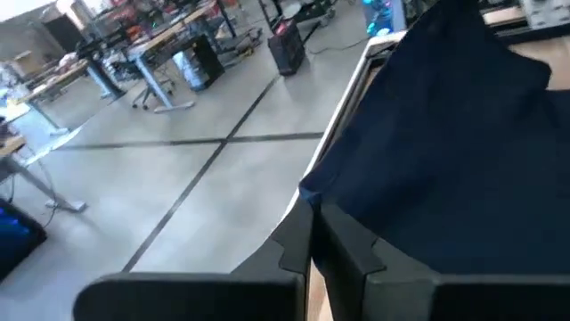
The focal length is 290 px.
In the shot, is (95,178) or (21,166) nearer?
(21,166)

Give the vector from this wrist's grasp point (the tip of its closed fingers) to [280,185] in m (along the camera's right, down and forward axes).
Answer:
(-0.047, 0.124, 1.681)

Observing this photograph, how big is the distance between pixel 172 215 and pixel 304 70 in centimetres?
188.3

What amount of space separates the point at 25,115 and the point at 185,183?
13.257ft

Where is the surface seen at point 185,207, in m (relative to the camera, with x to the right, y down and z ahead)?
(-0.703, 0.309, 2.002)

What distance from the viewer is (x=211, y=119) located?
292.6 cm

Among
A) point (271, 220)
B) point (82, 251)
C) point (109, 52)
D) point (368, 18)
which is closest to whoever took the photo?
point (271, 220)

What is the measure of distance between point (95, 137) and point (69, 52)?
70.31 inches

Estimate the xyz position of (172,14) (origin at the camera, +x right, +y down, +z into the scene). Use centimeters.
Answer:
(-139.2, -179.6, 347.8)

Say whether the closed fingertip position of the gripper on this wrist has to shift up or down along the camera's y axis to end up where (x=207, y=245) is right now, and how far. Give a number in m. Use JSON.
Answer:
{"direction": "down", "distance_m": 0.454}

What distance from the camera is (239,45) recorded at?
4176mm

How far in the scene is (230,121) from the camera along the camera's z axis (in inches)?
107.33

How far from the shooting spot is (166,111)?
11.986ft

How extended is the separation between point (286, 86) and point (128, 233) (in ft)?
6.073

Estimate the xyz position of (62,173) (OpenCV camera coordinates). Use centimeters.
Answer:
(-265.5, 12.6, 338.4)

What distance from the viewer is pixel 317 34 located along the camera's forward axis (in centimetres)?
358.8

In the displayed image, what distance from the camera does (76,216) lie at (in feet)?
8.195

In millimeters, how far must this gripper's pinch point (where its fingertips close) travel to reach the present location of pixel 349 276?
43

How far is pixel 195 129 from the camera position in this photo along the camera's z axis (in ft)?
9.486

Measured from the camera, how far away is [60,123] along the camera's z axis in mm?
4684

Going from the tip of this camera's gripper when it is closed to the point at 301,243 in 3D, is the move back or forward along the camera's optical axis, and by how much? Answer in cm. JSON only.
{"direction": "back", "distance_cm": 4.0}

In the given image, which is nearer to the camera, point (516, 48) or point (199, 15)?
point (516, 48)

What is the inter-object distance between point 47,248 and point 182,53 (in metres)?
2.407

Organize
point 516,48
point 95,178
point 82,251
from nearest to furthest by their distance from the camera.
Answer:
point 516,48 < point 82,251 < point 95,178

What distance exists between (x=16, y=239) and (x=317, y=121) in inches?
100.02

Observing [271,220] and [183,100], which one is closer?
[271,220]

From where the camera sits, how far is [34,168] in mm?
3816
